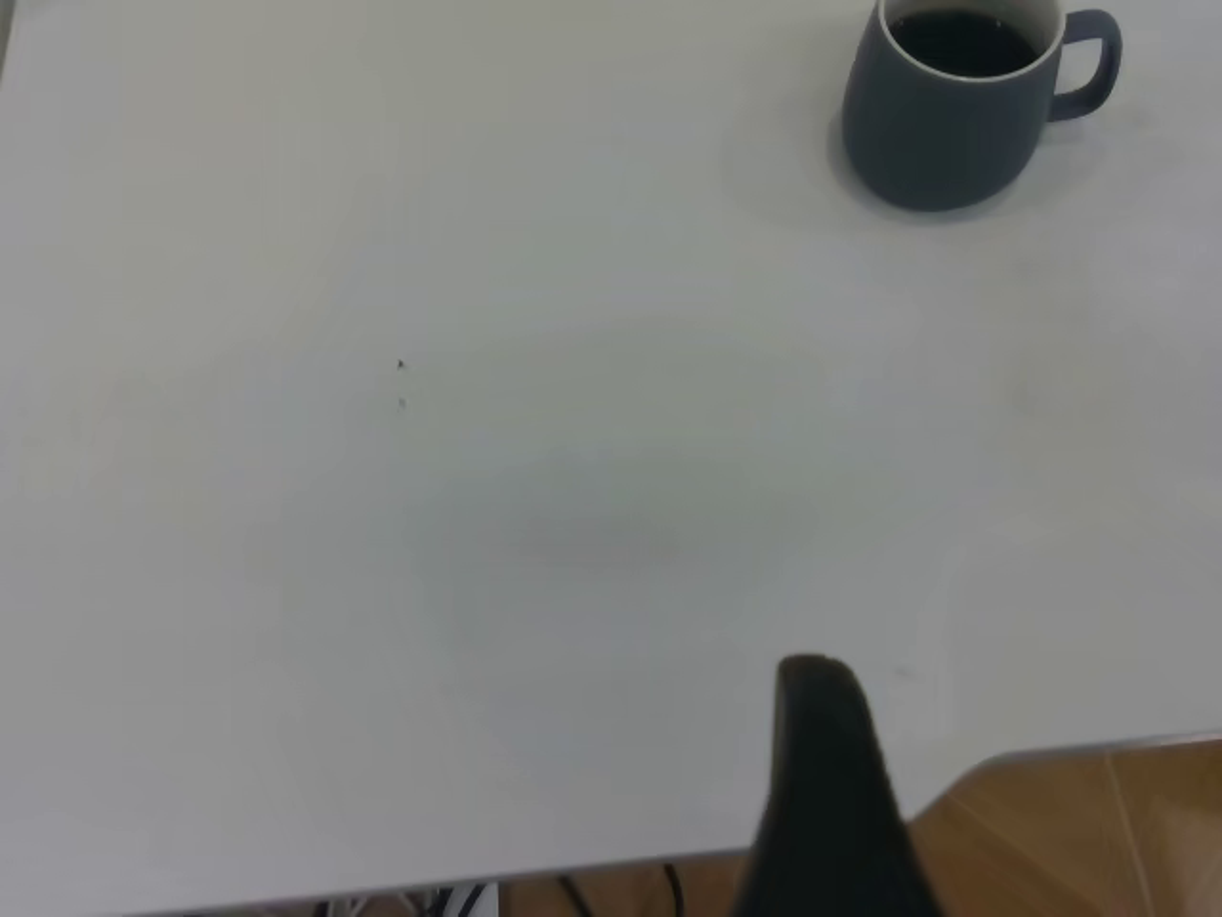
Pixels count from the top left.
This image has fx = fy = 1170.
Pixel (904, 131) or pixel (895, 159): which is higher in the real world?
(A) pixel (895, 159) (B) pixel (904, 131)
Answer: (B) pixel (904, 131)
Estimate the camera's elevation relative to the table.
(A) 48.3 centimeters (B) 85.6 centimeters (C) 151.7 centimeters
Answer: (A) 48.3 centimeters
